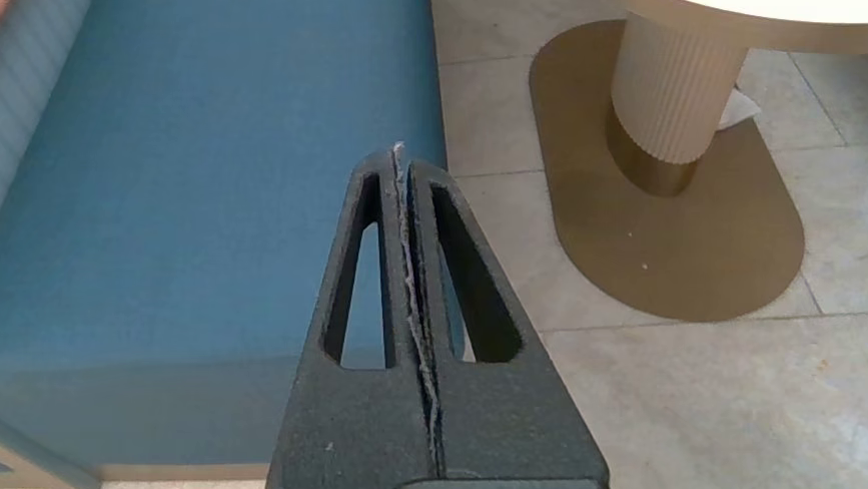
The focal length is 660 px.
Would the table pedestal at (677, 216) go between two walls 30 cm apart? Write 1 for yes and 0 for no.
0

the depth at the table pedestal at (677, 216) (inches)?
49.1 in

